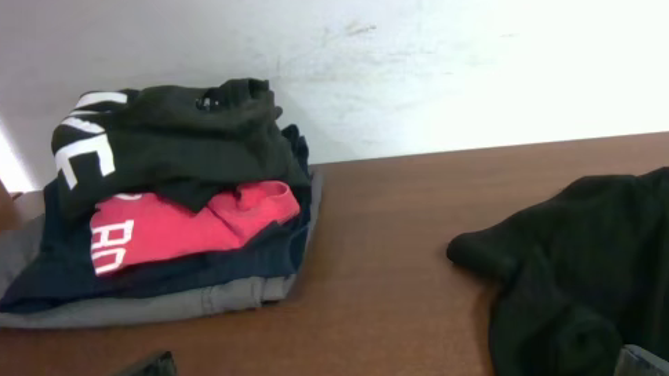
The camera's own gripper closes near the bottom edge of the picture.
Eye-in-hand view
The cloth located at (x=148, y=229): left or right of the hand?
Answer: left
How far must you still advance to be level with the cloth located at (x=148, y=229), in cm? Digits only.
Answer: 24.5
